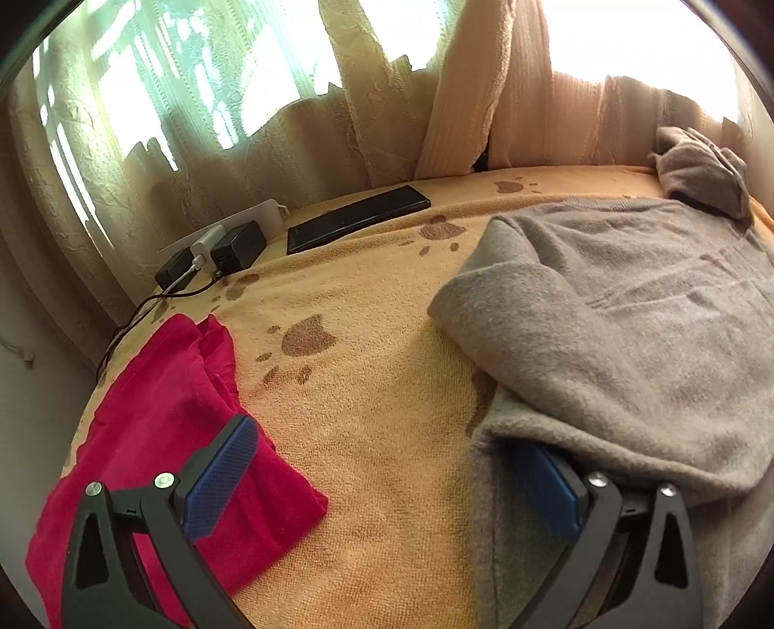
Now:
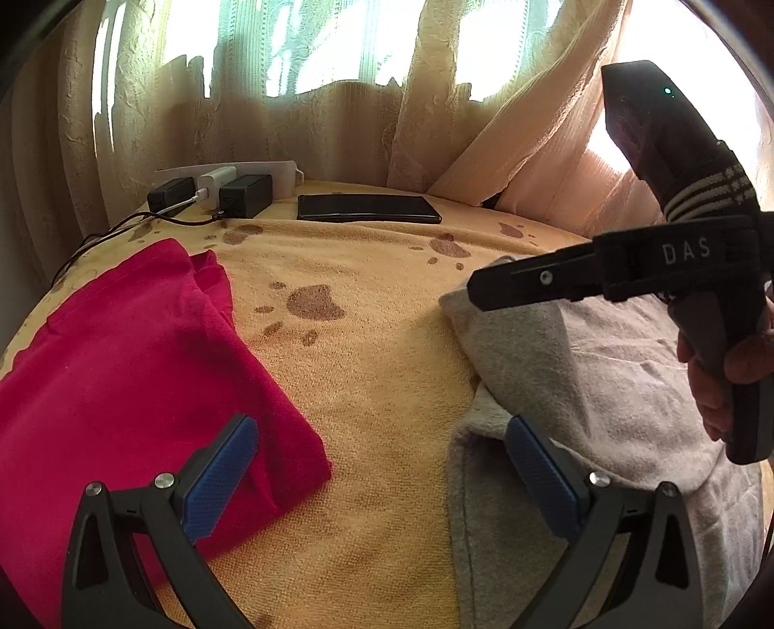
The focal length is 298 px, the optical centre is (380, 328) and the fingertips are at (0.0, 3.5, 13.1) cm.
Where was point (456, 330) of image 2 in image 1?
[448, 325]
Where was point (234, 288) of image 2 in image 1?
[238, 343]
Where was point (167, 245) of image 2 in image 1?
[176, 321]
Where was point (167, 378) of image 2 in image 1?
[181, 445]
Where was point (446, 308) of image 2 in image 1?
[439, 301]
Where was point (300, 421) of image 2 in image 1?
[283, 465]
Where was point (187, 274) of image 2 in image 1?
[192, 344]
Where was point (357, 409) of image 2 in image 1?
[350, 439]
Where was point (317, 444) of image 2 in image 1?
[303, 484]
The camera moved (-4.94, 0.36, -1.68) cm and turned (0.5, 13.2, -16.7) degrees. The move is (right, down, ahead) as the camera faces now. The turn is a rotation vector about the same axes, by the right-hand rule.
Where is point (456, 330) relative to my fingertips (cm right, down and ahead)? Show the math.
Match in image 1: (448, 325)
Lens distortion: small
Without the rotation = (448, 325) rotated by (-0.5, -13.2, 16.7) degrees = (377, 337)
Disparity in x = 377 - 456 = -79 px
Pixels from centre = 377 - 380 = -3 px
Depth = (focal length * move right - pixels from centre * move ahead) / disparity = (298 * (-4.94) - (-3) * (-1.68)) / (-79) = (-1472.12 - 5.04) / (-79) = -1477.16 / (-79) = 18.7 cm
Right of the camera = (x - centre x) * depth / focal length = (456 - 380) * 18.7 / 298 = 4.8 cm
Down from the camera = (y - centre y) * depth / focal length = (330 - 328) * 18.7 / 298 = 0.1 cm
Offset = (right, down, depth) - fingertips = (4.8, 0.1, 18.7) - (0.0, 3.5, 13.1) = (4.8, -3.4, 5.6) cm
Between the fingers? no
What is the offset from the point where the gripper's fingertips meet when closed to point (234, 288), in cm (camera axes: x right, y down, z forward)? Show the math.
Match in image 1: (238, 343)
Lens distortion: small
Without the rotation = (238, 343) rotated by (-0.5, -13.2, 16.7) degrees = (144, 289)
Disparity in x = 144 - 234 = -90 px
Pixels from centre = 144 - 380 = -236 px
Depth = (focal length * move right - pixels from centre * move ahead) / disparity = (298 * (-4.94) - (-236) * (-1.68)) / (-90) = (-1472.12 - 396.48) / (-90) = -1868.6 / (-90) = 20.8 cm
Right of the camera ≈ -11.2 cm
Down from the camera ≈ -3.1 cm
Offset = (right, down, depth) - fingertips = (-11.2, -3.1, 20.8) - (0.0, 3.5, 13.1) = (-11.2, -6.6, 7.7) cm
Between the fingers? no
